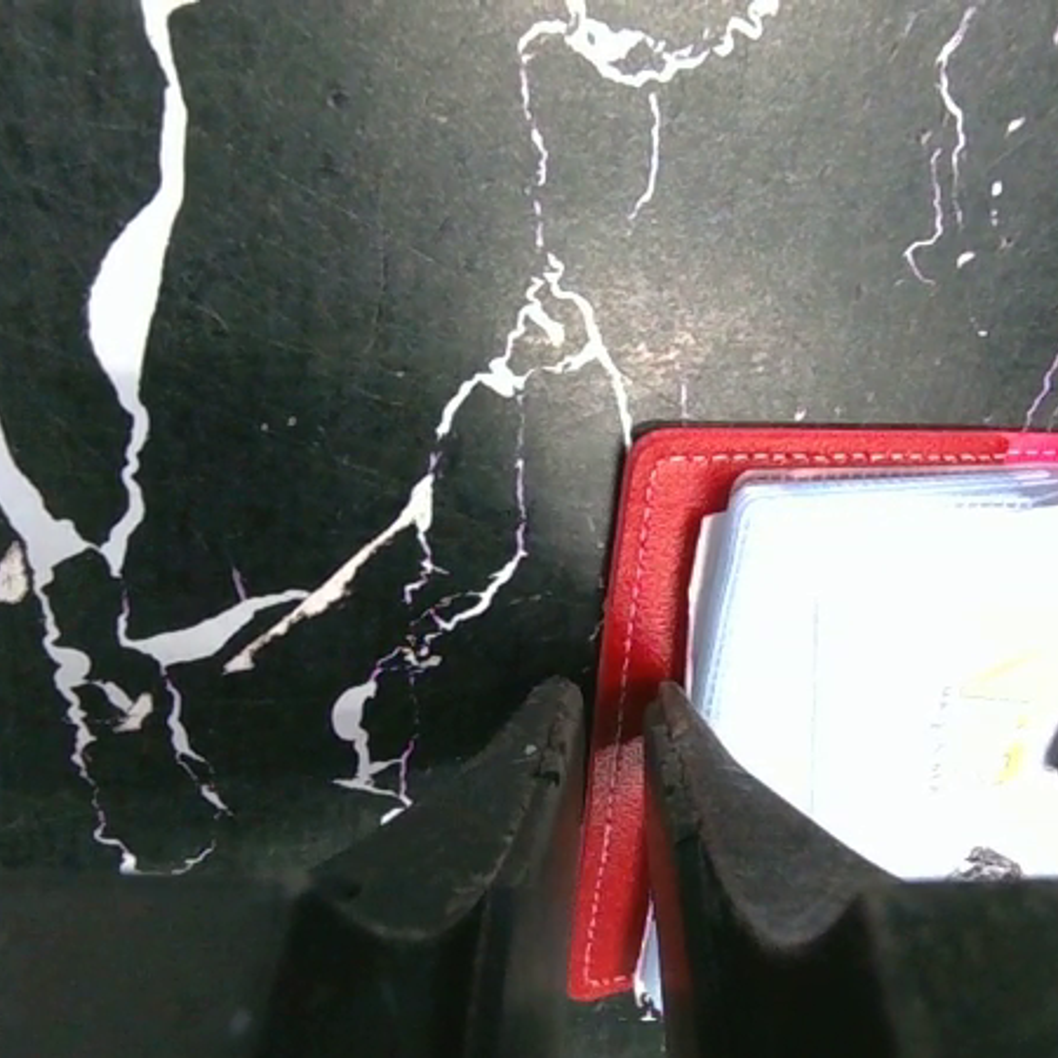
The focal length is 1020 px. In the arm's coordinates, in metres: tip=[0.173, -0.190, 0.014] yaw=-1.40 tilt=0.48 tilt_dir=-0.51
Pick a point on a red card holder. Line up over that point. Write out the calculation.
Red card holder: pixel (687, 459)
Where the gripper would land: (607, 694)
Error right in the picture ≈ 0.011 m
Error up in the picture ≈ 0.036 m
Picture right, in the arm's axes = (cos(yaw), sin(yaw)) = (cos(-1.40), sin(-1.40)) = (0.170, -0.985)
Picture up, in the arm's axes = (-sin(yaw), cos(yaw)) = (0.985, 0.170)
Move = error right * picture right + error up * picture up = 0.011 * (0.170, -0.985) + 0.036 * (0.985, 0.170) = (0.037, -0.005) m
New position = tip + move = (0.173, -0.190) + (0.037, -0.005) = (0.210, -0.195) m
Distance to move = sqrt(0.037^2 + (-0.005)^2) = 0.037 m
Lined up to begin with (within 0.02 m)? 0.037 >= 0.02, so no
